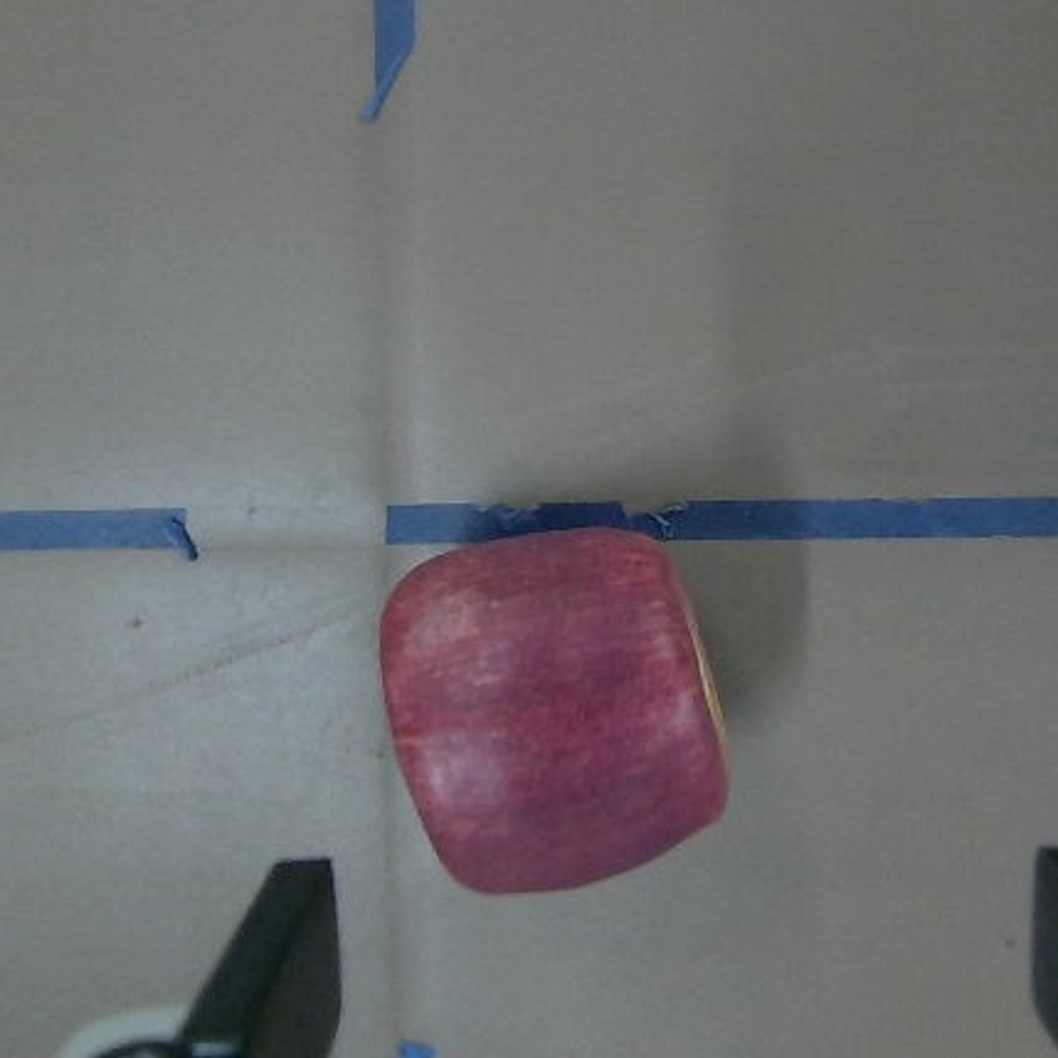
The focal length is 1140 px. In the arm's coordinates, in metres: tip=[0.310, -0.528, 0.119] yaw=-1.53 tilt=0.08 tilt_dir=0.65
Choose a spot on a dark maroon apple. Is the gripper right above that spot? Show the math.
Dark maroon apple: at (556, 726)
Where the gripper would land: (671, 758)
Offset right in the picture ≈ -0.023 m
Offset up in the picture ≈ 0.007 m
Picture right, in the arm's axes = (cos(yaw), sin(yaw)) = (cos(-1.53), sin(-1.53)) = (0.041, -0.999)
Picture up, in the arm's axes = (-sin(yaw), cos(yaw)) = (0.999, 0.041)
Move = offset right × picture right + offset up × picture up = -0.023 × (0.041, -0.999) + 0.007 × (0.999, 0.041) = (0.006, 0.023) m
Target = tip + move = (0.310, -0.528) + (0.006, 0.023) = (0.316, -0.505) m
Length of the move = √(0.006² + 0.023²) = 0.024 m
Lined up (within 0.02 m)? 0.024 ≥ 0.02, so no
